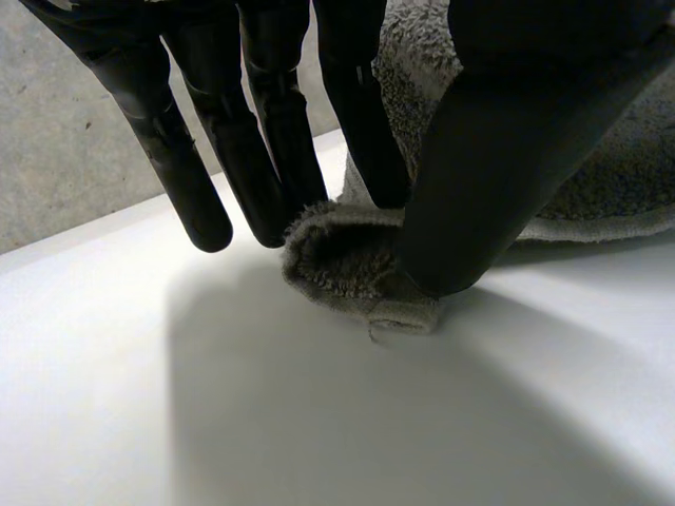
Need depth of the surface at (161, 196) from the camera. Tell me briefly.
The surface at (161, 196) sits about 49.7 cm away.
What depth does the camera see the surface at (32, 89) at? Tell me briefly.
That's 43.5 cm.
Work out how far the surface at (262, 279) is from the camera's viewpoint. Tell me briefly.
Somewhere near 29.2 cm.
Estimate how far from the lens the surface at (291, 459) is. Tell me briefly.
It's roughly 17.8 cm from the lens.
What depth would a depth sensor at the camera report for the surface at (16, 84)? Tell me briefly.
Depth: 42.9 cm.
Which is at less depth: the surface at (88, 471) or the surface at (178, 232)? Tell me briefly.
Closer: the surface at (88, 471)
